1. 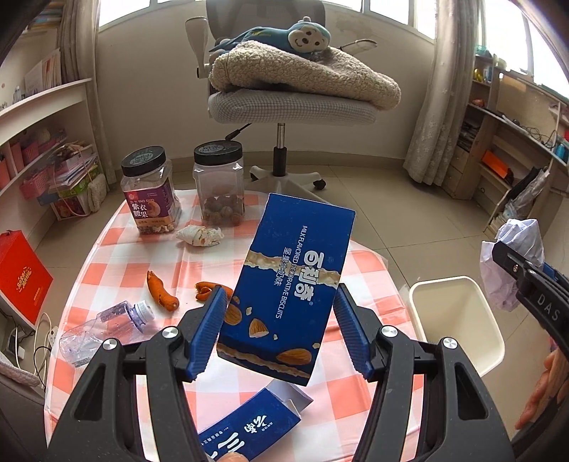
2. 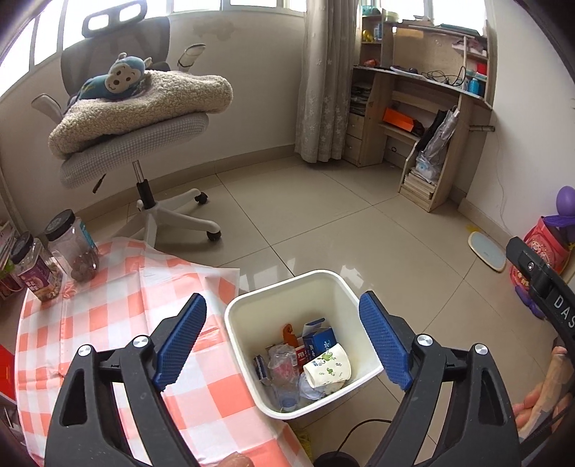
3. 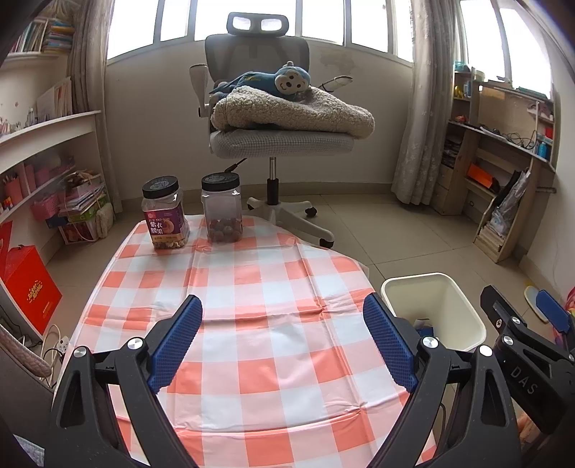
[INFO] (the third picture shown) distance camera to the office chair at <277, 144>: 0.569 metres
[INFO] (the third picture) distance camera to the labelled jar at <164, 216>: 0.468 metres
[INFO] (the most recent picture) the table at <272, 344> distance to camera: 0.321 metres
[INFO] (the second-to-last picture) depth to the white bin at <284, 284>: 0.395 metres
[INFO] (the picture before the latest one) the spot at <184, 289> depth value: 0.384 metres
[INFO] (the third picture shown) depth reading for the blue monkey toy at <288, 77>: 0.554 metres
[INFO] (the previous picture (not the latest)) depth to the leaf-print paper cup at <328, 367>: 0.369 metres
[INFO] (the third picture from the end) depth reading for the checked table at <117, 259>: 0.358 metres
